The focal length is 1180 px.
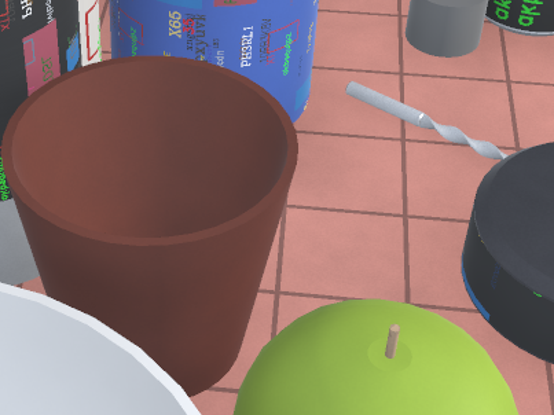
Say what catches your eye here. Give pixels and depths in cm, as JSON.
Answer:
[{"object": "cylinder", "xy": [447, 11], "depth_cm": 50.3}, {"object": "cup", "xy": [154, 182], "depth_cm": 39.1}]

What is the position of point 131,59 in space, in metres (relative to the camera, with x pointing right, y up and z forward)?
(-0.046, 0.046, 0.366)

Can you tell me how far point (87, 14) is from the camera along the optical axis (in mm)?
429

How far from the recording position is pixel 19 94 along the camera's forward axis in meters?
0.354

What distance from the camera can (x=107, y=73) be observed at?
36.4 cm

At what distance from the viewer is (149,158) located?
0.385 m

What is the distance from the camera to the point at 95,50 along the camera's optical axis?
0.445m

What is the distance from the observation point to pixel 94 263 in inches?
12.40

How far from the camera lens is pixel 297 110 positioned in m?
0.468

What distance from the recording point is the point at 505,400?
0.307 m
